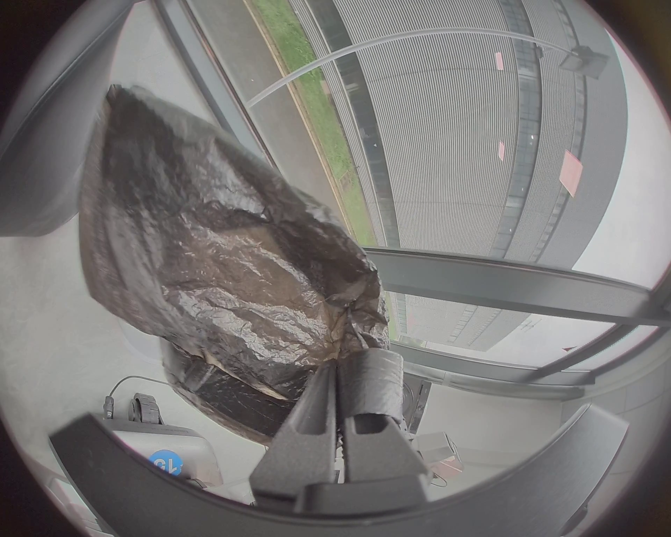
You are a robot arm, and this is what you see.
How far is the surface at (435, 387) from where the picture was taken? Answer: Its depth is about 1648 millimetres.
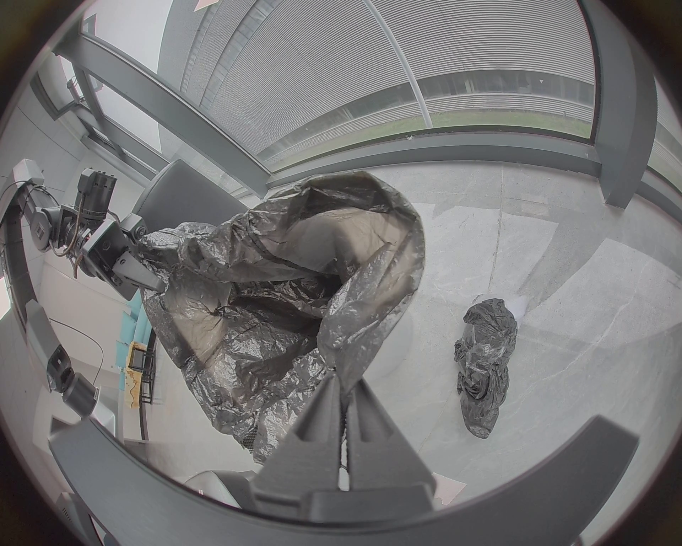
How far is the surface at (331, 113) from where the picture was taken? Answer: Its depth is about 492 millimetres.
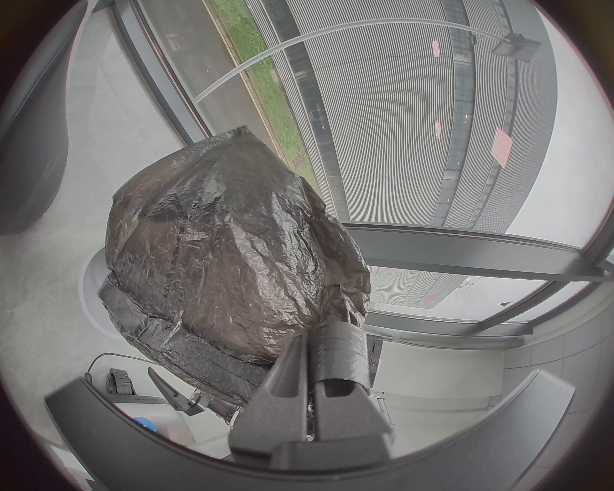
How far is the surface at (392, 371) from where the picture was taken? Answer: Its depth is about 1544 millimetres.
